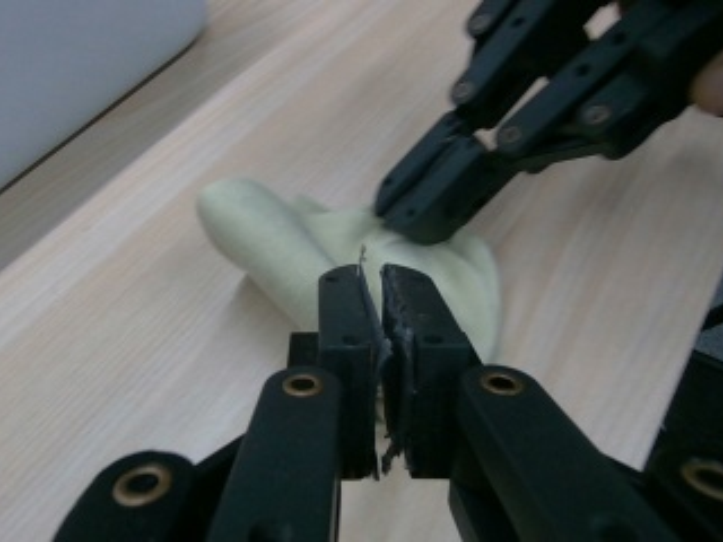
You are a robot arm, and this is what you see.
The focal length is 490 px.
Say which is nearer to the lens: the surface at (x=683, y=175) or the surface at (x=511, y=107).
the surface at (x=511, y=107)
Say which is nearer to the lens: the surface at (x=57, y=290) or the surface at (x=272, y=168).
the surface at (x=57, y=290)
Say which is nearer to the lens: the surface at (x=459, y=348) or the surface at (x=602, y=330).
the surface at (x=459, y=348)
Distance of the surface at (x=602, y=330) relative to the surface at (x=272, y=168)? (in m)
0.143 m
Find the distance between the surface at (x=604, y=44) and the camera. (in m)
0.129 m
